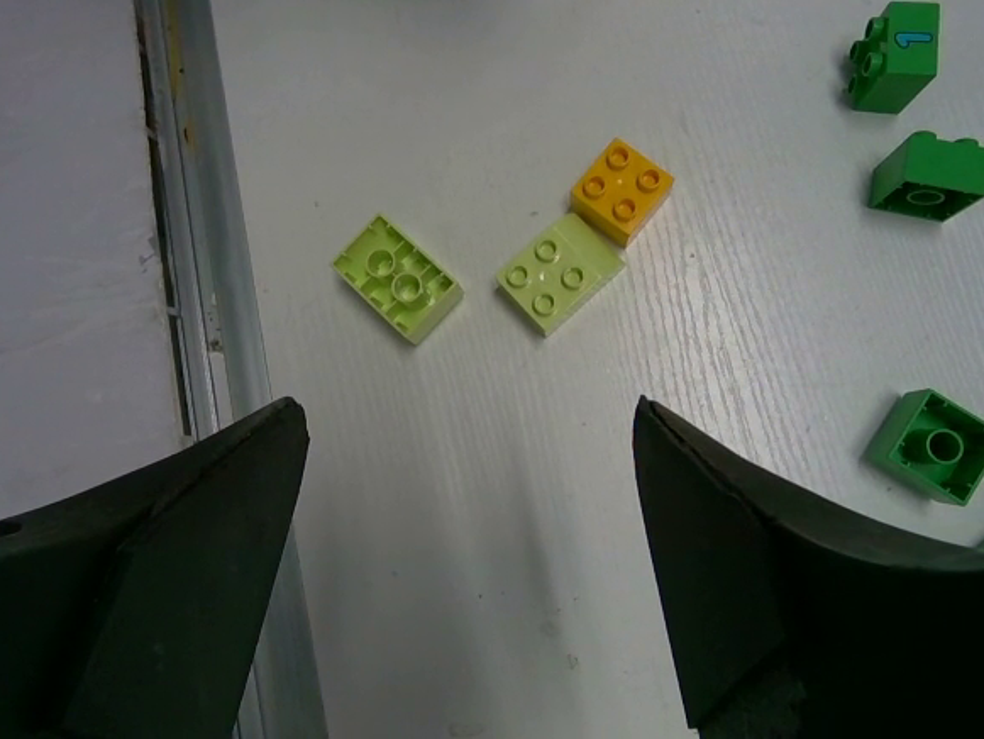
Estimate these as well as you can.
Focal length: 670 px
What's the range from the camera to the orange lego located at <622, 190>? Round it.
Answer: 11 inches
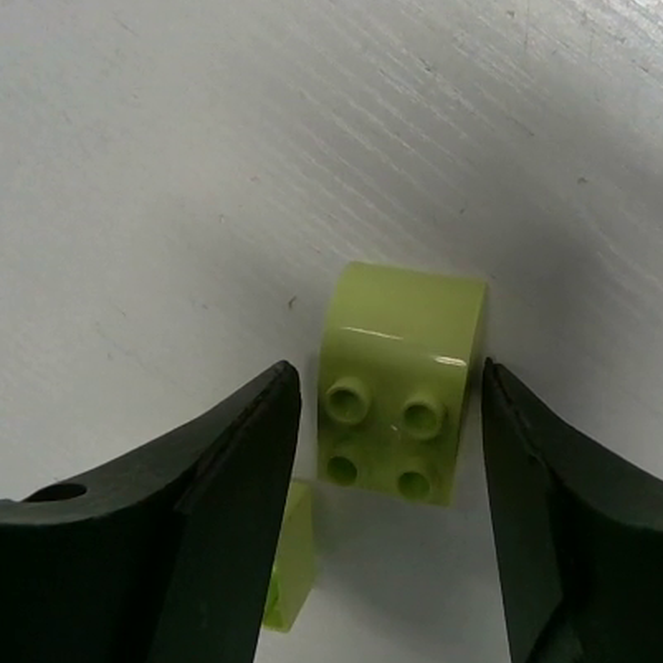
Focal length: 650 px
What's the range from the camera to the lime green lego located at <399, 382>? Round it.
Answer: 5 inches
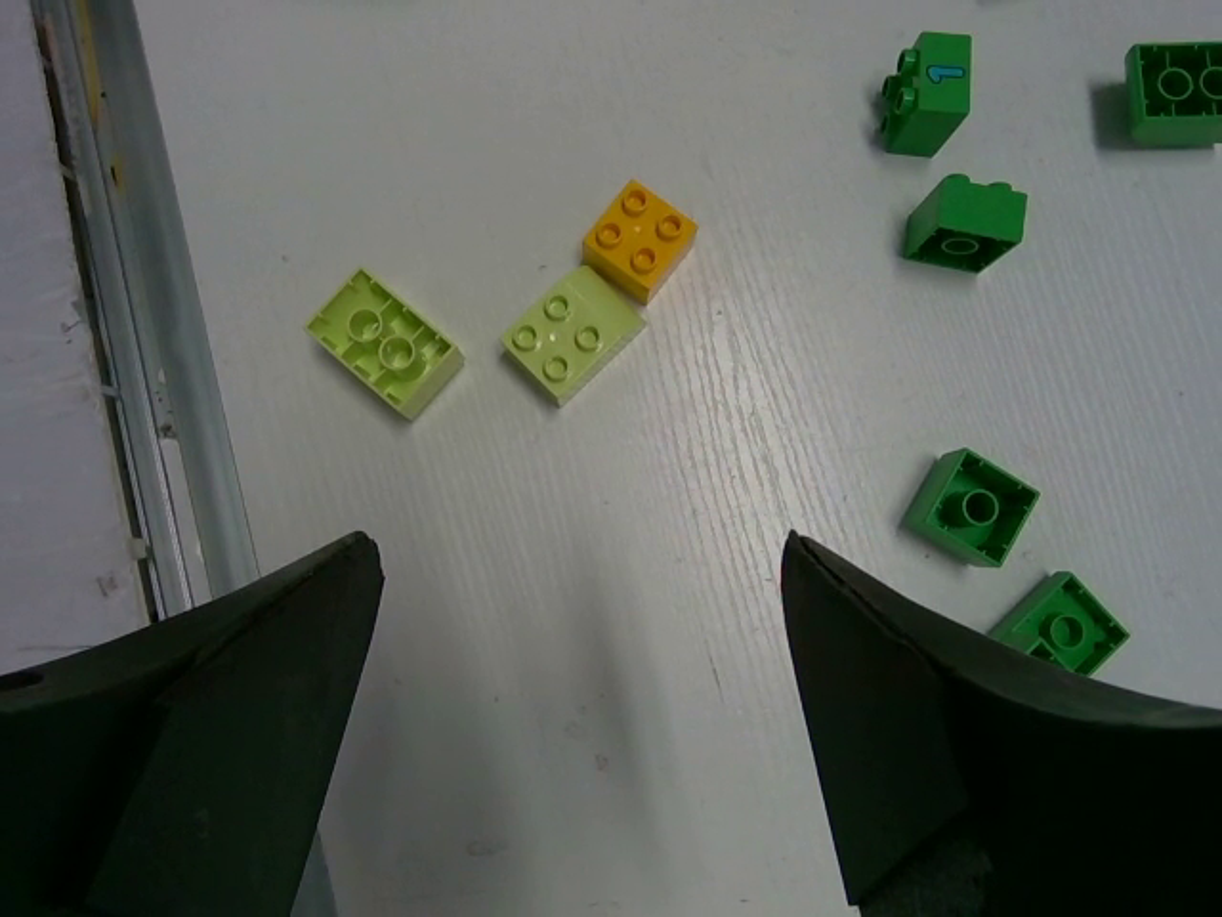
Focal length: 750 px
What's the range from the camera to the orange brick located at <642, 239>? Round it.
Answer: 11 inches
